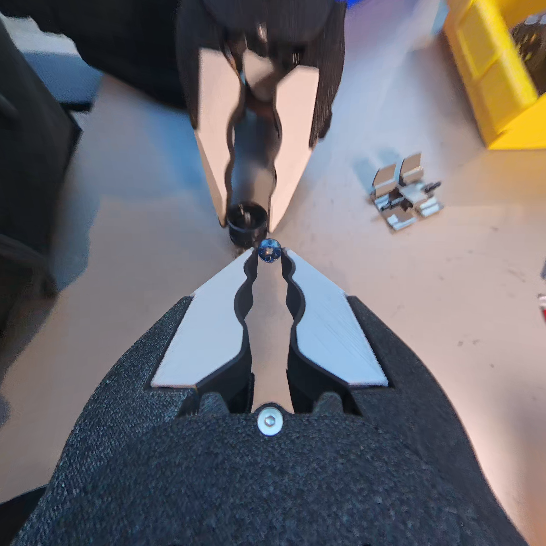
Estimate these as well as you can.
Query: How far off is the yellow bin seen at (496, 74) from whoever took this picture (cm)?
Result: 20.4 cm
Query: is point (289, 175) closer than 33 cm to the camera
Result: yes
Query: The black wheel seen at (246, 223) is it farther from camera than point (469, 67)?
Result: no
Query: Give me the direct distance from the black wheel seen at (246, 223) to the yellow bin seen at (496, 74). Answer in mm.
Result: 261 mm
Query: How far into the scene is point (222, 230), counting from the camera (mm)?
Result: 205 mm
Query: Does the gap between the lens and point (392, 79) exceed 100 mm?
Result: yes
